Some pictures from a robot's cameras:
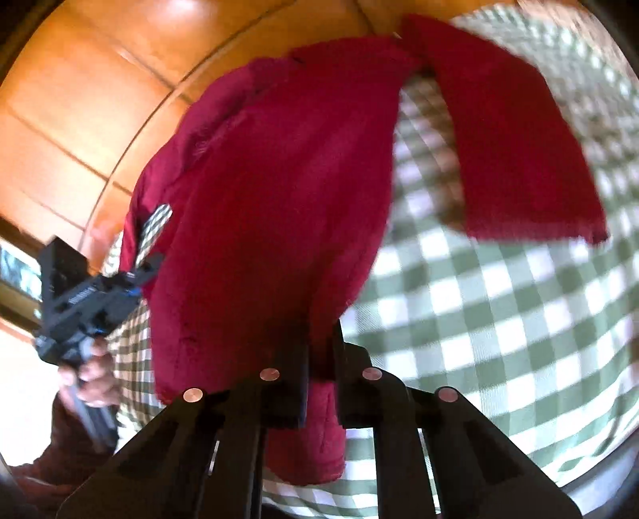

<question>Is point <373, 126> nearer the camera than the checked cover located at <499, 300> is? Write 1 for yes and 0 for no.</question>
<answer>0</answer>
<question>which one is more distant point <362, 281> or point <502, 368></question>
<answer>Point <362, 281>.</answer>
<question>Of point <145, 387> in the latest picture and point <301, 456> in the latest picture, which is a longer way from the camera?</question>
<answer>Point <145, 387> in the latest picture.</answer>
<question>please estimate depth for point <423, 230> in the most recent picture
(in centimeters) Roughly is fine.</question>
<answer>12 centimetres.</answer>
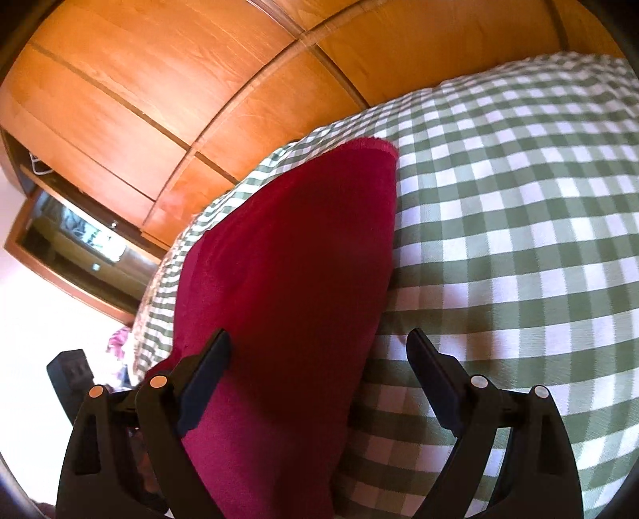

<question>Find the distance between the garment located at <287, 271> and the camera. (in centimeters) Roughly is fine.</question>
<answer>14 centimetres.</answer>
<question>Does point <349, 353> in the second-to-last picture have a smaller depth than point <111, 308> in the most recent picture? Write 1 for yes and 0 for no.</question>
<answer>1</answer>
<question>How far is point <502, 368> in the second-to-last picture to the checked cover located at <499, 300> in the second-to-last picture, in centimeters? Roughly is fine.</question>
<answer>3 centimetres.</answer>
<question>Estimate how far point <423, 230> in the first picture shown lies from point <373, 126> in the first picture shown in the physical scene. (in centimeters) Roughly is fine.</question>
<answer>9 centimetres.</answer>
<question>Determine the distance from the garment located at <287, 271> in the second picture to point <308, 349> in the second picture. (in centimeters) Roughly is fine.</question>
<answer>5 centimetres.</answer>
